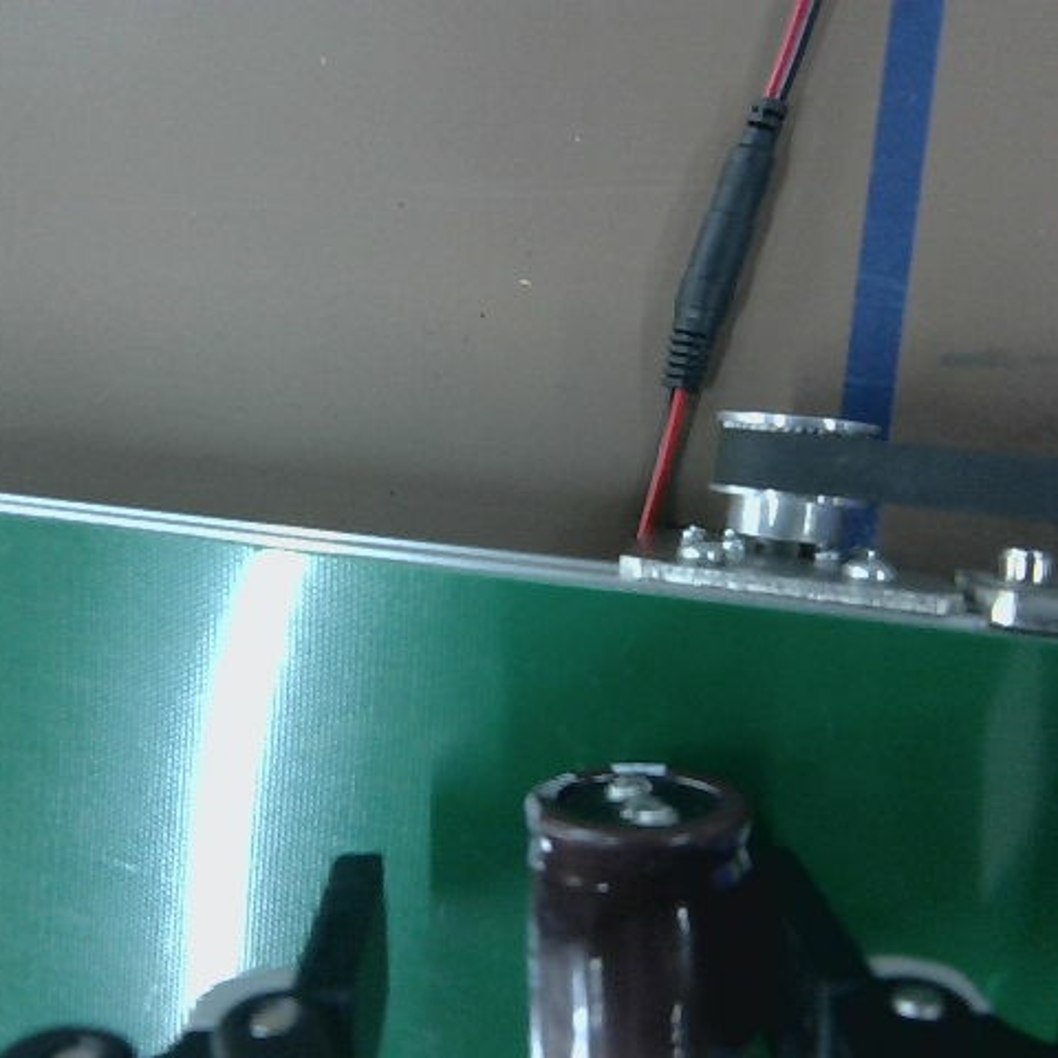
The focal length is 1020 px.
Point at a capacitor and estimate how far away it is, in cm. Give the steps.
Location: (651, 931)
Opposite edges: (529, 913), (767, 909)
Span in the image = √((767 - 529)² + (913 - 909)²) = 238 px
True span ≈ 3.2 cm
Distance from the camera = focal length · true span / span in the image = 1020 · 3.2 / 238 = 13.7 cm
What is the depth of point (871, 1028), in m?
0.105
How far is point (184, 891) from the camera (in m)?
0.180
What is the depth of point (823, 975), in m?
0.114
